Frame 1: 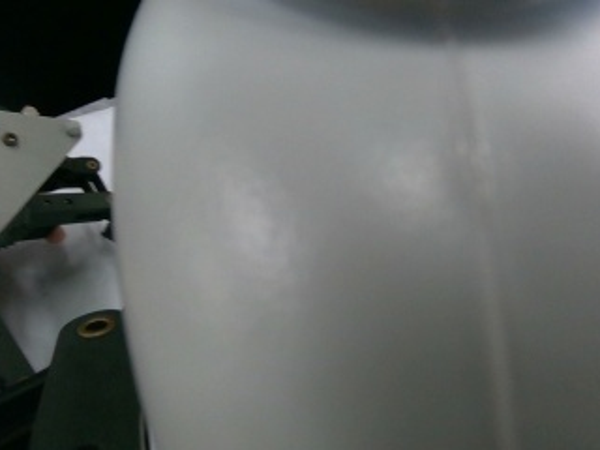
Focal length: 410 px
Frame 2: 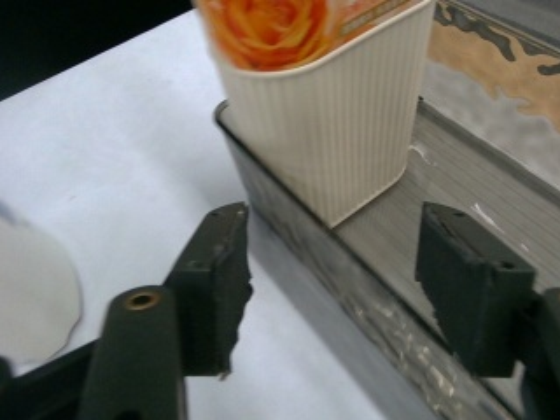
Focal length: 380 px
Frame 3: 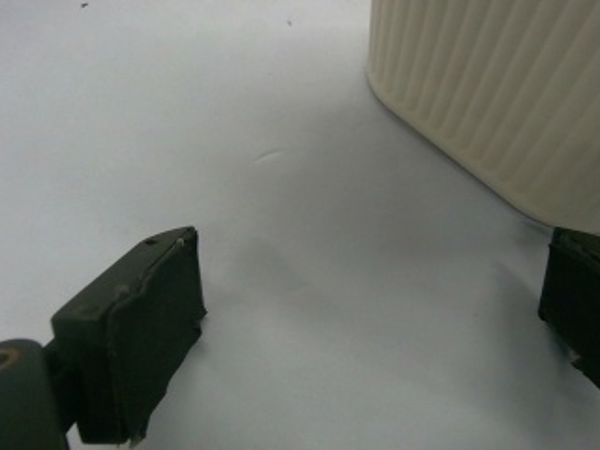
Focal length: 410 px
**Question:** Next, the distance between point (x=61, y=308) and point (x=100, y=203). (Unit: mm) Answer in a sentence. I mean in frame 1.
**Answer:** That's roughly 69 millimeters.

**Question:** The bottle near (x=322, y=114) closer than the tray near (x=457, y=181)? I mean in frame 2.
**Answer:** yes

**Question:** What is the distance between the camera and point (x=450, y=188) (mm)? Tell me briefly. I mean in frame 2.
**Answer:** Maybe 233 millimeters.

